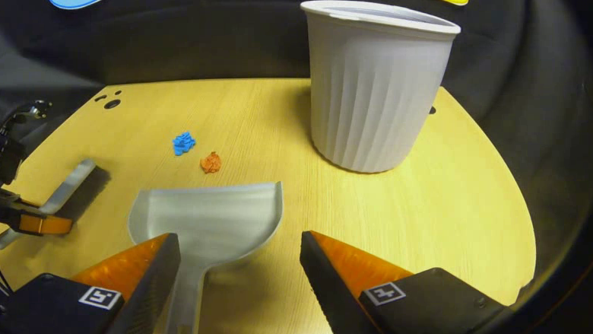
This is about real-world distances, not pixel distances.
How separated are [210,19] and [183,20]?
0.210 feet

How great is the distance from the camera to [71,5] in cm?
26.3

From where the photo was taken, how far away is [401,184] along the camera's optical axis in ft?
1.19

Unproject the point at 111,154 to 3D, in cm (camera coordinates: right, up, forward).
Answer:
(-36.4, 1.7, 38.2)

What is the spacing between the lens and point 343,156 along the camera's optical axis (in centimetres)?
35.6

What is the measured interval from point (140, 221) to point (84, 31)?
0.59 metres

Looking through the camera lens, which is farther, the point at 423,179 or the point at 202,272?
the point at 423,179

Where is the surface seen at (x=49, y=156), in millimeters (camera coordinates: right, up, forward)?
(-576, -1, 355)

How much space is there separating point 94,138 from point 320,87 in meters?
0.51

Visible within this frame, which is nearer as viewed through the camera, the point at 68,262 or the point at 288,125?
the point at 68,262

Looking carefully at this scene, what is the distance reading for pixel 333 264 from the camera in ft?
0.38

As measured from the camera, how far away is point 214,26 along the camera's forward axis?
423mm

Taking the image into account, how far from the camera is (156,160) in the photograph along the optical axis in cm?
38.1

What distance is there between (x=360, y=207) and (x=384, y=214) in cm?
3.7

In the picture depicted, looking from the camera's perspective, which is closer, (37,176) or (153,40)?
(37,176)

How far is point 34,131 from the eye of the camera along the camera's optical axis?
45.0 cm

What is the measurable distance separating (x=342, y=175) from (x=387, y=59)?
21.2 centimetres

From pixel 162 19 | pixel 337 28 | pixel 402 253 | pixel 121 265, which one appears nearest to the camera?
pixel 121 265

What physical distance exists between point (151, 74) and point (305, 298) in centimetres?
67.5

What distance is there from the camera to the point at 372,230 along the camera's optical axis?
0.31 meters

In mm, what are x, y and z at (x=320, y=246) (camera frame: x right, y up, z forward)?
(16, -52, 136)

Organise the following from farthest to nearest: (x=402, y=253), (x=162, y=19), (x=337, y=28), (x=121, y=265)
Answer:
(x=162, y=19), (x=402, y=253), (x=337, y=28), (x=121, y=265)

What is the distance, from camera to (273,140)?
432 mm
